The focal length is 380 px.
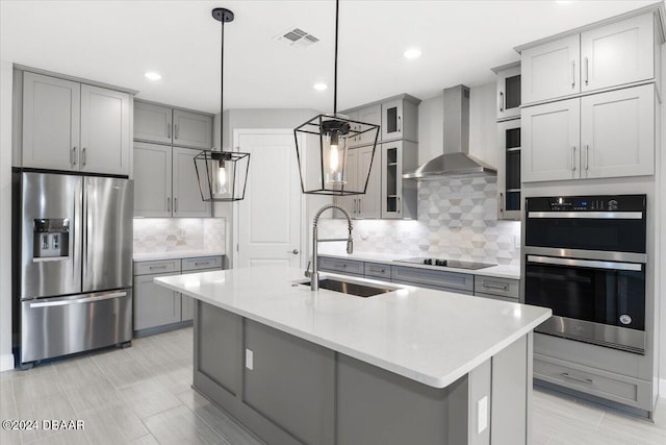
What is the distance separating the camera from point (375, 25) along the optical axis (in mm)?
2688

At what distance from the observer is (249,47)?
10.0 feet

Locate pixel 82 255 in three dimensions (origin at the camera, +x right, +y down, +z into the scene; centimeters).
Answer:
(-239, 32, 360)

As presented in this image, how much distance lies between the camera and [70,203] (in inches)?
138

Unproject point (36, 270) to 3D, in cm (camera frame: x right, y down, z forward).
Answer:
(-264, 43, 337)

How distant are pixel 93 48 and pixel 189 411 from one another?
2914mm

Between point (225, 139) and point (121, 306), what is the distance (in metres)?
2.27

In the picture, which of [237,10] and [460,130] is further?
[460,130]

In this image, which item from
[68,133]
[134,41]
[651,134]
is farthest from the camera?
[68,133]

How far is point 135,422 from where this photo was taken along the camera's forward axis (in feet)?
8.24

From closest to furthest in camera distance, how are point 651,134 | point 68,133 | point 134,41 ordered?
point 651,134 → point 134,41 → point 68,133

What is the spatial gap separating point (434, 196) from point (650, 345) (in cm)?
229

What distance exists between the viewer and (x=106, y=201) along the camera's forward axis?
12.3ft

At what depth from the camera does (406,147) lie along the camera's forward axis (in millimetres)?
4270

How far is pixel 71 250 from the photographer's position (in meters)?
3.53

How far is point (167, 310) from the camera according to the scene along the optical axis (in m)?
4.40

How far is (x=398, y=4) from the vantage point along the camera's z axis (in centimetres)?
243

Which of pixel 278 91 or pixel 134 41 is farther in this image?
pixel 278 91

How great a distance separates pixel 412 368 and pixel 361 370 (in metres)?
0.60

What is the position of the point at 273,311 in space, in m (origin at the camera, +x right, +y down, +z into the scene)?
(-0.30, 0.44, 1.88)

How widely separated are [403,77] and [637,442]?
328cm

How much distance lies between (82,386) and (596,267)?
158 inches

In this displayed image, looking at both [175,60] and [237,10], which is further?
[175,60]
